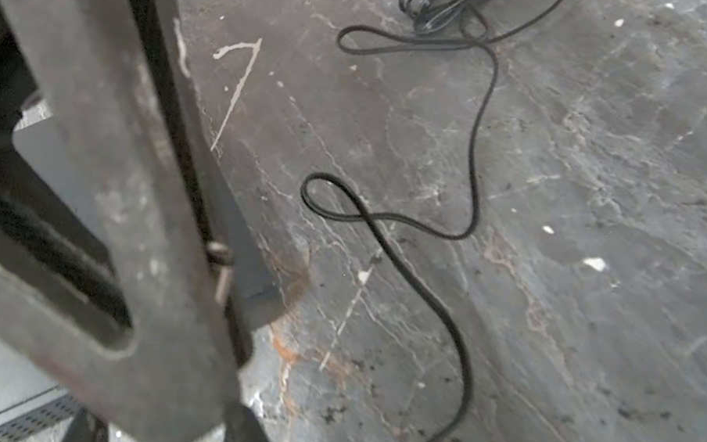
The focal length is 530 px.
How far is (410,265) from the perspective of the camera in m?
0.217

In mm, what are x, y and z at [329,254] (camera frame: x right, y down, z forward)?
(-11, 12, 213)

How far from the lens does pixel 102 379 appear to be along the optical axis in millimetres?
70

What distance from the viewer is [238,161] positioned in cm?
22.3

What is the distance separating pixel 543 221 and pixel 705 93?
0.300 feet

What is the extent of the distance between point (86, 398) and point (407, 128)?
0.190m

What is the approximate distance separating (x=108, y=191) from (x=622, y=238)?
0.687 feet

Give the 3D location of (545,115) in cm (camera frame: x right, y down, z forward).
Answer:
(7.4, -4.3, 25.3)

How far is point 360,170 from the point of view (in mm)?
230

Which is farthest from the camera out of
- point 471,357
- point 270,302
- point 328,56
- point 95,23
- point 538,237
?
point 328,56

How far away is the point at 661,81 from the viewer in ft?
0.878

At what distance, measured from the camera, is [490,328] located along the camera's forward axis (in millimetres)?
212

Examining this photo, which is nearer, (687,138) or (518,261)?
(518,261)

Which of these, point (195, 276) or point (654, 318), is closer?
point (195, 276)

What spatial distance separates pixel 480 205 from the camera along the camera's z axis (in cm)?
23.1

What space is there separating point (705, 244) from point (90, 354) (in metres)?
0.225

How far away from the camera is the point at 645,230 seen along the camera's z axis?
237mm

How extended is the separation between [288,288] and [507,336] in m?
0.072

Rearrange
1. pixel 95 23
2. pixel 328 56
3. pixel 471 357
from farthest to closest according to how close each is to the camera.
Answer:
pixel 328 56 > pixel 471 357 > pixel 95 23

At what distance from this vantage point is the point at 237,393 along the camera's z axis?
0.075m

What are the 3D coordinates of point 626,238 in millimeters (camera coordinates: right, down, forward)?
(89, 3, 234)

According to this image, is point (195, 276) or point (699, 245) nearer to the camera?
point (195, 276)

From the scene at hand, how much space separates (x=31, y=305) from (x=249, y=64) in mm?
198
